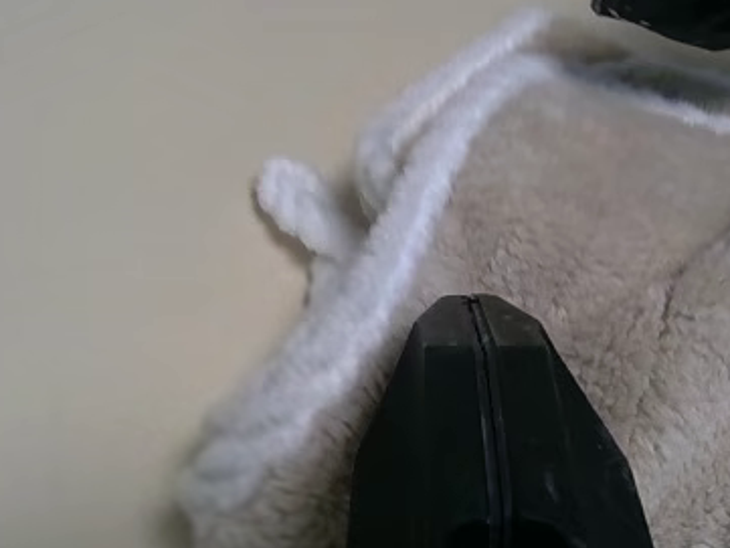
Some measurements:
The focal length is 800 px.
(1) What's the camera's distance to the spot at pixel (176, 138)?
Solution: Seen from the camera, the spot at pixel (176, 138) lies at a depth of 212 mm.
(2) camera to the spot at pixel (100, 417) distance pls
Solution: The camera sees the spot at pixel (100, 417) at a depth of 161 mm.
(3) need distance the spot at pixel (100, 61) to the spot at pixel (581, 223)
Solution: Between the spot at pixel (100, 61) and the spot at pixel (581, 223), the distance is 154 mm.
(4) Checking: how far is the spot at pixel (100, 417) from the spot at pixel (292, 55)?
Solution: The distance from the spot at pixel (100, 417) to the spot at pixel (292, 55) is 124 mm.
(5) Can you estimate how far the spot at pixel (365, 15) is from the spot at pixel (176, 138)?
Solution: distance from the spot at pixel (176, 138) to the spot at pixel (365, 15) is roughly 80 mm
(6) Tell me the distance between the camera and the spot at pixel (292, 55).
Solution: The spot at pixel (292, 55) lies at roughly 237 mm from the camera.
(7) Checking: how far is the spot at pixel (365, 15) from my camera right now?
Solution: The z-distance from the camera to the spot at pixel (365, 15) is 253 mm.
